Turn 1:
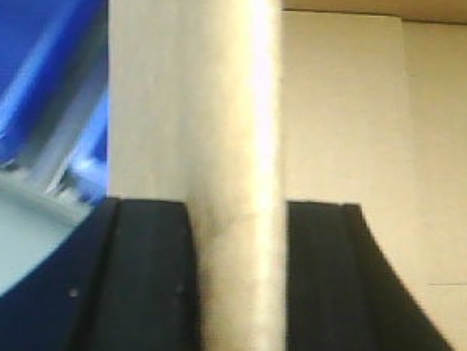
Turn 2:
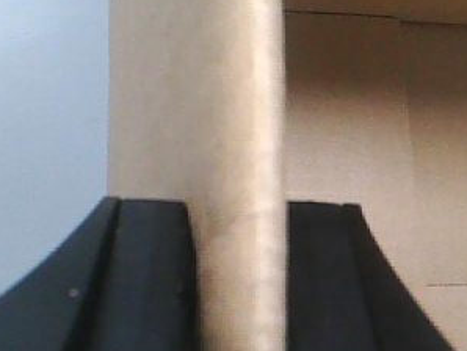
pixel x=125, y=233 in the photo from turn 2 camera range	4.0 inches
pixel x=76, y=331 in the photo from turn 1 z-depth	3.0 inches
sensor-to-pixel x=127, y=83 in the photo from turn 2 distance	8.0 inches
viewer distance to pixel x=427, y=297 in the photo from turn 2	13.5 inches
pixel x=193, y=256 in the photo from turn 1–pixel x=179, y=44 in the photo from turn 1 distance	1.4 inches
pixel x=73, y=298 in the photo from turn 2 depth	3.3 inches
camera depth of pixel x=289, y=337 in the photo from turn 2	3.2 inches
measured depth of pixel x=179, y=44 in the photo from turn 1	4.5 inches
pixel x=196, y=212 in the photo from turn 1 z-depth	4.0 inches
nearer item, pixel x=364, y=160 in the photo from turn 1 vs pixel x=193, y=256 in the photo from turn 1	pixel x=193, y=256 in the photo from turn 1
